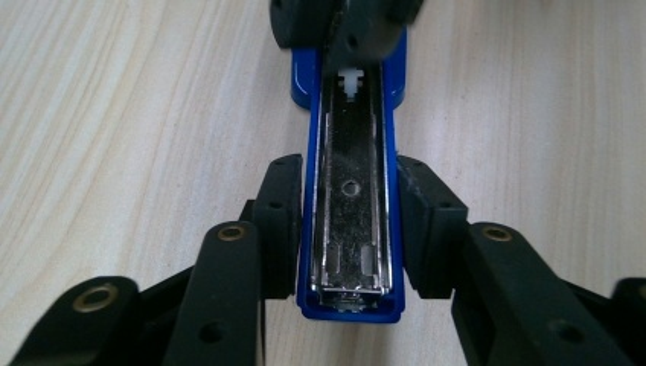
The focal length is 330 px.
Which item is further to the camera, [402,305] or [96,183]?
[96,183]

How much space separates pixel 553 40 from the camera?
154 millimetres

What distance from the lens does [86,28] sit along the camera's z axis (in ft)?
0.539

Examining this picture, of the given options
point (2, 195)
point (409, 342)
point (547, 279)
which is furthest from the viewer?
point (2, 195)

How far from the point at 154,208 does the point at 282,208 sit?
0.288 ft

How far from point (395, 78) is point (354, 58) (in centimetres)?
5.3

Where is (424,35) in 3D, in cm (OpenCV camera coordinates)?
(4.8, -7.0, 15.7)

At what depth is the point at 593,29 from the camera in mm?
155

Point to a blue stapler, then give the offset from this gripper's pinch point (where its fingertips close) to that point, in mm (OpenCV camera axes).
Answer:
(349, 189), offset (-3, 0, -25)

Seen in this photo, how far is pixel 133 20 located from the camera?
0.165 metres

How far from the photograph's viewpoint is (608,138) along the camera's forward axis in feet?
0.458

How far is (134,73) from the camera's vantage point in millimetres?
156

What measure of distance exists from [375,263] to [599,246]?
10.9cm

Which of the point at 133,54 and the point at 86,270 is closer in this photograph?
the point at 86,270

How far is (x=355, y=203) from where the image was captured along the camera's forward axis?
0.276ft

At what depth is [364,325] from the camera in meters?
0.122

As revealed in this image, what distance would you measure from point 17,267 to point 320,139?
136mm

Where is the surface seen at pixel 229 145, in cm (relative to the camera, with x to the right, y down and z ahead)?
(-4.1, -1.6, 14.4)
